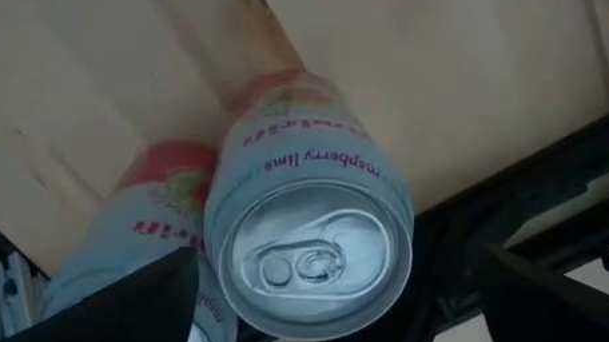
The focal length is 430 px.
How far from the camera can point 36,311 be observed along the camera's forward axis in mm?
240

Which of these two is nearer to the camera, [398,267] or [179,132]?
[398,267]

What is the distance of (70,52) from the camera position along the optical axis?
205 mm

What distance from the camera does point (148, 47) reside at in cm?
20.7

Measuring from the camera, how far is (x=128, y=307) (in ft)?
0.231

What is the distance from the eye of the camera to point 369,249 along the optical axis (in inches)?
4.56

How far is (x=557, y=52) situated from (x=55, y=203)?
27.8cm

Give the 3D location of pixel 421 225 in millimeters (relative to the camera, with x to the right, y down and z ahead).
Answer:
(67, 31, 250)

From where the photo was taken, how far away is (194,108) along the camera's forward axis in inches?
8.69

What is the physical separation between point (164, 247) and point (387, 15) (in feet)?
0.491

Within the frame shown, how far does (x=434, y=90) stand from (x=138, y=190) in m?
0.152

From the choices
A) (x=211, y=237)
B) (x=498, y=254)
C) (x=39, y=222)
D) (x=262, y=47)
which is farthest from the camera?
(x=39, y=222)

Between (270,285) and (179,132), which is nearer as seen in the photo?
(270,285)

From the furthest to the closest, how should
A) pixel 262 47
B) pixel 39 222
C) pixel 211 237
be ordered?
pixel 39 222 → pixel 262 47 → pixel 211 237

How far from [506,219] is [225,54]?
0.172 m

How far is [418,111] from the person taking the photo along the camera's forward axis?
23.0 centimetres

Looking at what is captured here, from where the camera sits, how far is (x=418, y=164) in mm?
243

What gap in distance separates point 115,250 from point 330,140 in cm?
7.3

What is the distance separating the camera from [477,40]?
217 millimetres

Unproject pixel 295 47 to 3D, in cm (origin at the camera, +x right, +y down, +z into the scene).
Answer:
(-0.4, -6.0, 21.2)

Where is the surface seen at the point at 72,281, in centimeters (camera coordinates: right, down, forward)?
(-6.8, 3.2, 12.4)

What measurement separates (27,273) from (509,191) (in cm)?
27.9

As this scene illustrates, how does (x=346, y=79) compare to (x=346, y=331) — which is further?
(x=346, y=79)
